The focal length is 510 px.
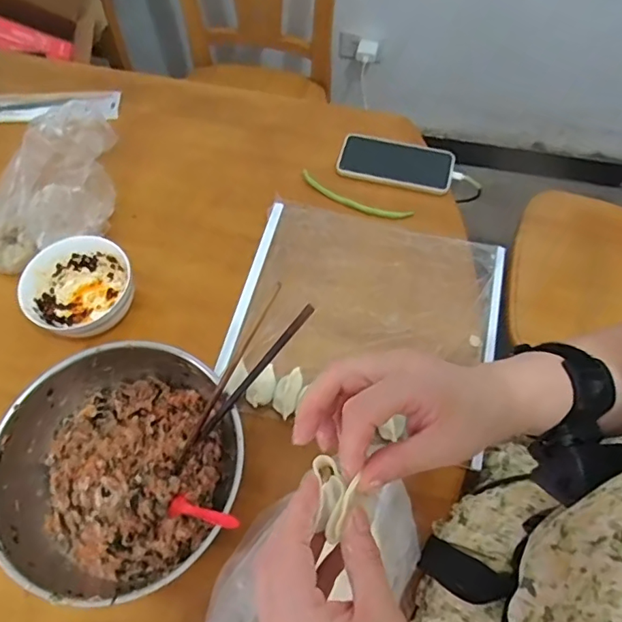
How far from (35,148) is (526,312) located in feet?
2.928

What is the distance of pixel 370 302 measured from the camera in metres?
0.633

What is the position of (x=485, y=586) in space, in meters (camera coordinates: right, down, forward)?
(0.126, 0.200, 0.359)

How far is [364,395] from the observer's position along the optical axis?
0.845 ft

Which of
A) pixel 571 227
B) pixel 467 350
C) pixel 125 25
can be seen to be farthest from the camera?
pixel 125 25

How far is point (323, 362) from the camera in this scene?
1.959 feet

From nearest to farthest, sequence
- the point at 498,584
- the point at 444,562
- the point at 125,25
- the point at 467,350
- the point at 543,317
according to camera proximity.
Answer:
the point at 498,584 < the point at 444,562 < the point at 467,350 < the point at 543,317 < the point at 125,25

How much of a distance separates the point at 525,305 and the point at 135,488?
0.826 metres

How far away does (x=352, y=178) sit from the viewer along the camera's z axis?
735 millimetres

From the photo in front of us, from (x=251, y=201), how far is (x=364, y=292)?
0.709 feet

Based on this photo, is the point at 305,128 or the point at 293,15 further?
the point at 293,15

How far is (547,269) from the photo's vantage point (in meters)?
1.119

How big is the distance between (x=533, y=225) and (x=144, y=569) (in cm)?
102.7

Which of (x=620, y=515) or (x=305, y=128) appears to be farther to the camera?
(x=305, y=128)

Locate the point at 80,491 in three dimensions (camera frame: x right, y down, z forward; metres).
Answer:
(-0.230, 0.181, 0.505)

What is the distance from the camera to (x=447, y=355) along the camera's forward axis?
607 millimetres

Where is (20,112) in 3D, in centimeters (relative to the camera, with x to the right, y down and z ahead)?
(-44.1, -30.0, 78.8)

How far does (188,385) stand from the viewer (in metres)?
0.563

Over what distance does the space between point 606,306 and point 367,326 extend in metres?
0.756

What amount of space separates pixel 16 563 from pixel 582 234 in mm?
1191

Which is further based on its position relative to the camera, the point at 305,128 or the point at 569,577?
the point at 305,128

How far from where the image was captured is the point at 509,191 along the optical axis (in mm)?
1770

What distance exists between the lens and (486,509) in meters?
0.450
